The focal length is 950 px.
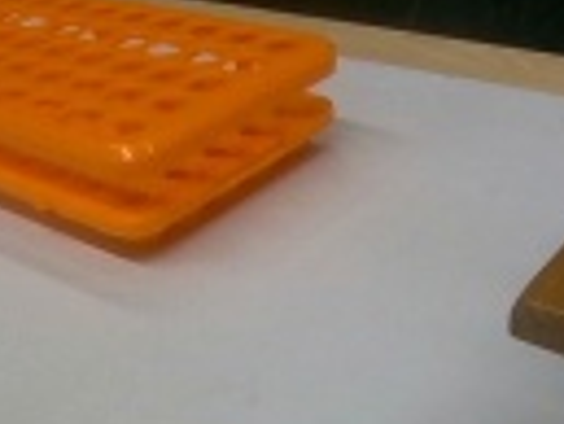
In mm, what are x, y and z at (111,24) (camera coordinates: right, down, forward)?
(-80, -87, 453)

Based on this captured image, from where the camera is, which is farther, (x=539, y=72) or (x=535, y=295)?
(x=539, y=72)

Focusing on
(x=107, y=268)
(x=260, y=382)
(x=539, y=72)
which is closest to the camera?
(x=260, y=382)

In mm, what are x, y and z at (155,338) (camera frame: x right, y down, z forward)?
(-42, 42, 311)

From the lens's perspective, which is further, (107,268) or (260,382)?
(107,268)

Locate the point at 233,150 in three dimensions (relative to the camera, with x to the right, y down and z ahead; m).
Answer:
(-0.019, -0.023, 0.380)

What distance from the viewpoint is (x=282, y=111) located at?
0.407 m

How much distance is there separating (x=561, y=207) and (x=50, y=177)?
0.196 metres

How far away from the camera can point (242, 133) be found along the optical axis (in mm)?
397

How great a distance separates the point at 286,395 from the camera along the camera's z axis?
0.919 feet

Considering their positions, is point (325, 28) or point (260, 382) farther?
point (325, 28)

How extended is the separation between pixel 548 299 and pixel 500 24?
185.6cm

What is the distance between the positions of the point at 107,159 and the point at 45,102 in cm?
6.2

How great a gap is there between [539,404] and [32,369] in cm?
15.8

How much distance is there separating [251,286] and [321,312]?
0.101 ft

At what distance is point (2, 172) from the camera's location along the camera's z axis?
1.264 feet

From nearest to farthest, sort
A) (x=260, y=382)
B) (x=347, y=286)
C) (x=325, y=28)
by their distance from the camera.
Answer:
1. (x=260, y=382)
2. (x=347, y=286)
3. (x=325, y=28)

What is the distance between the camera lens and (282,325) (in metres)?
0.312

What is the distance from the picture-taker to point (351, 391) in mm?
279

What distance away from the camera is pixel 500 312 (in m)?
0.308

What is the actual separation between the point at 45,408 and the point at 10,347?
37 mm

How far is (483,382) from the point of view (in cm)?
27.8

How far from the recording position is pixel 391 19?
1.691 m
